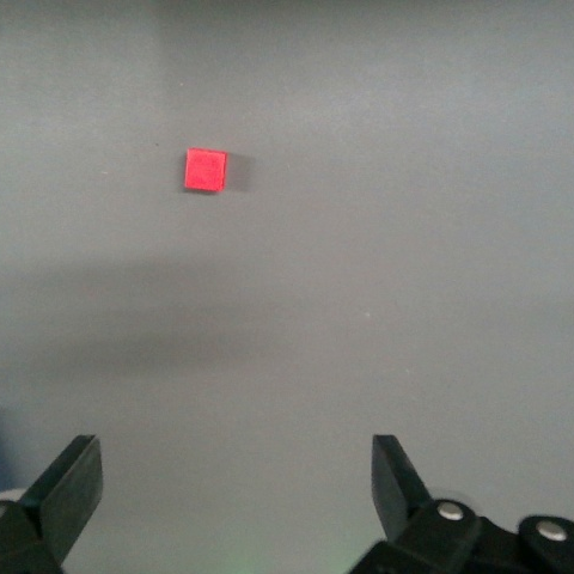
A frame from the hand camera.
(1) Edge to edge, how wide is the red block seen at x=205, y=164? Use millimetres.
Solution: approx. 38 mm
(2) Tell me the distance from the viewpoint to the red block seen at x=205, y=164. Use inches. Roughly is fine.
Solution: approx. 17 in
